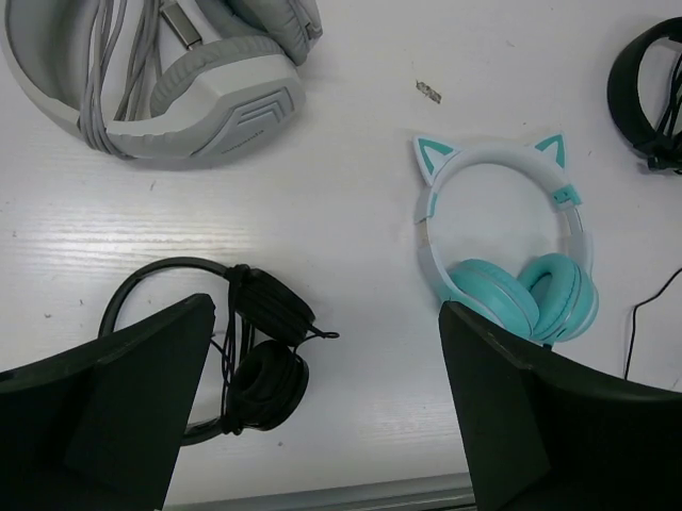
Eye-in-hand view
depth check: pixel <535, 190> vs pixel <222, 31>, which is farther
Pixel <535, 190>.
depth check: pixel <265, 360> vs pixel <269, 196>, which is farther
Pixel <269, 196>.
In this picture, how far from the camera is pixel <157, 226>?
35.1cm.
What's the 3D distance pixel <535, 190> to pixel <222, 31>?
34.5cm.
